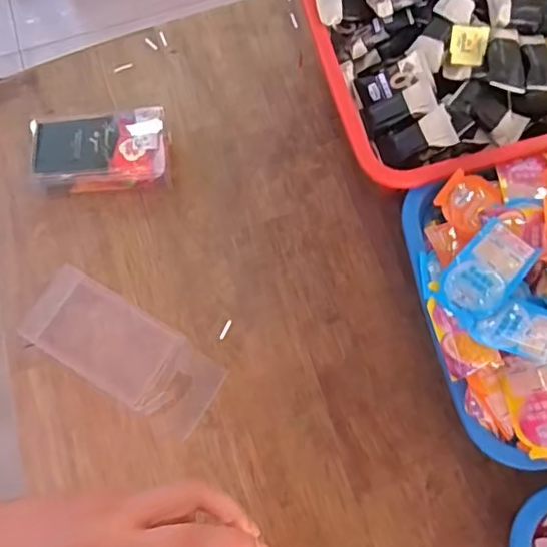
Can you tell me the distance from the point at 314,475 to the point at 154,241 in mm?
292

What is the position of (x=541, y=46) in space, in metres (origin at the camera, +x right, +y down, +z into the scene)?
(0.268, -0.227, 0.568)

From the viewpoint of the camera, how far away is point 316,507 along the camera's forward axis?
541mm

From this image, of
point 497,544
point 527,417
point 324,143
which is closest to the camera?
point 527,417

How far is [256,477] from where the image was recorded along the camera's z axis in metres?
0.55

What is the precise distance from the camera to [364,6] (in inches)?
23.27

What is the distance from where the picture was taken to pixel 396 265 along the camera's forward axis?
606 millimetres

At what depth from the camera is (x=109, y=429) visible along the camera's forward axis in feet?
1.85

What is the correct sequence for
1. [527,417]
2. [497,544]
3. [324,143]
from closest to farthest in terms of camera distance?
[527,417] → [497,544] → [324,143]

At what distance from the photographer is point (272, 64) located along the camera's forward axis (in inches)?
26.94

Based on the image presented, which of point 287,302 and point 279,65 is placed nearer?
point 287,302

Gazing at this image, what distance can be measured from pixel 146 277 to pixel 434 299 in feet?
0.97

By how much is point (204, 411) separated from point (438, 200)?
11.91 inches

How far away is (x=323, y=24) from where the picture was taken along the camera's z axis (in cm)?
58.9

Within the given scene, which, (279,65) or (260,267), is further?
(279,65)

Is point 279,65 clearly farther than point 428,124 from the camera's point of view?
Yes

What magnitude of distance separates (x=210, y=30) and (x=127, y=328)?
1.260 feet

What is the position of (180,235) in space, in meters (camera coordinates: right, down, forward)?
(-0.101, -0.041, 0.622)

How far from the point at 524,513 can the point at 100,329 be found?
1.348 ft

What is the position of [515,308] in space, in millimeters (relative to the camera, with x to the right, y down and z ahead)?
(201, 29, 472)

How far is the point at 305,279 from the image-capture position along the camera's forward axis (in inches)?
23.91

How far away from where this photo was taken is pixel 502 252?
47.9 cm

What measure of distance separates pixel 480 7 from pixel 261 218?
0.31m
